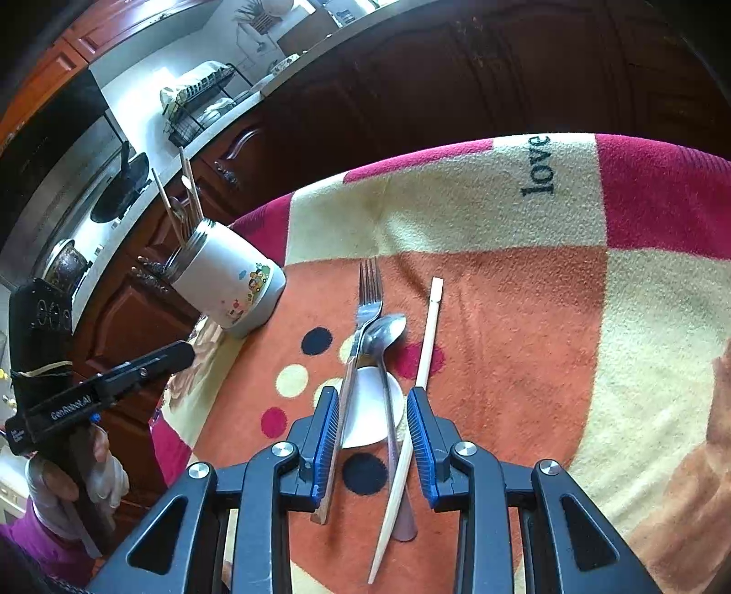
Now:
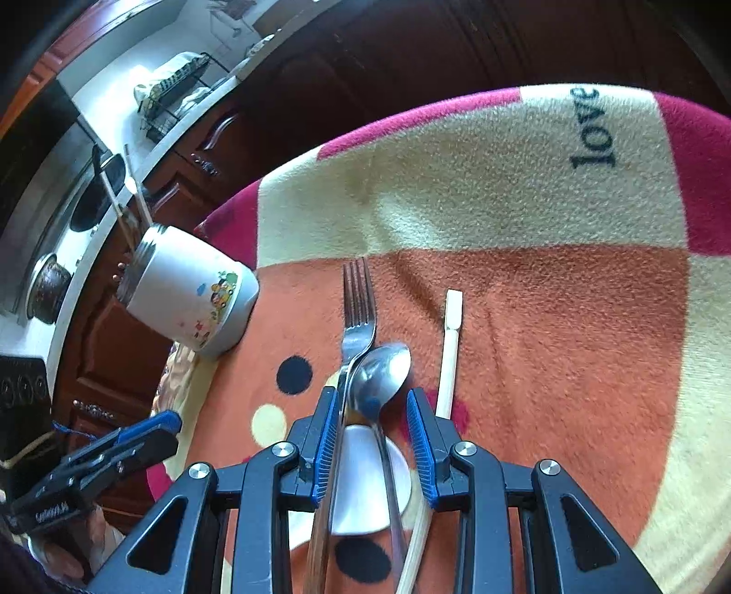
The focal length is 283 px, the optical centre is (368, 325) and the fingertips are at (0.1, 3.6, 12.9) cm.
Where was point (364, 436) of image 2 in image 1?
[371, 373]
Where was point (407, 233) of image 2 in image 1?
[407, 240]
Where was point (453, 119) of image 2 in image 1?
[444, 162]
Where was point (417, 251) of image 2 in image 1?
[414, 253]
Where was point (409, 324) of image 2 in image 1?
[405, 301]
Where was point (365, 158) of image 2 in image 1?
[380, 186]
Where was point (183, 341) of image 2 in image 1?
[217, 318]
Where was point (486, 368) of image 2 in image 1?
[456, 327]
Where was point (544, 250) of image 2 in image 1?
[498, 251]
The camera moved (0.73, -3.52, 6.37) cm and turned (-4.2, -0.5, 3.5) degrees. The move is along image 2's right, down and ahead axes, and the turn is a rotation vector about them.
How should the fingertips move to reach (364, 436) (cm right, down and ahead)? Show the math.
In image 1: (371, 373)
Lens distortion: small
Without the rotation = (371, 373) rotated by (4.2, 0.5, -3.5) degrees = (376, 352)
Disparity in y = 352 - 436 = -84 px
Pixels from centre = 352 - 325 = 27 px
Depth = (focal length · move down - pixels from centre · move ahead) / disparity = (283 · (-3.52) - 27 · 6.37) / (-84) = (-996.16 - 171.99) / (-84) = -1168.15 / (-84) = 13.9 cm
Right of the camera ≈ -0.2 cm
Down from the camera ≈ 5.8 cm
Offset = (right, down, depth) - fingertips = (-0.2, 5.8, 13.9) - (0.1, 3.6, 12.9) = (-0.3, 2.2, 1.0) cm
Would closing now pinch that exact spot? no
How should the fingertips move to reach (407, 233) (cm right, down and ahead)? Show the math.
In image 1: (407, 240)
Lens distortion: small
Without the rotation = (407, 240) rotated by (4.2, 0.5, -3.5) degrees = (405, 214)
Disparity in y = 214 - 233 = -19 px
Pixels from centre = 214 - 325 = -111 px
Depth = (focal length · move down - pixels from centre · move ahead) / disparity = (283 · (-3.52) - (-111) · 6.37) / (-19) = (-996.16 - (-707.07)) / (-19) = -289.09 / (-19) = 15.2 cm
Right of the camera ≈ 2.2 cm
Down from the camera ≈ -5.2 cm
Offset = (right, down, depth) - fingertips = (2.2, -5.2, 15.2) - (0.1, 3.6, 12.9) = (2.1, -8.8, 2.3) cm
Would closing now pinch that exact spot? no
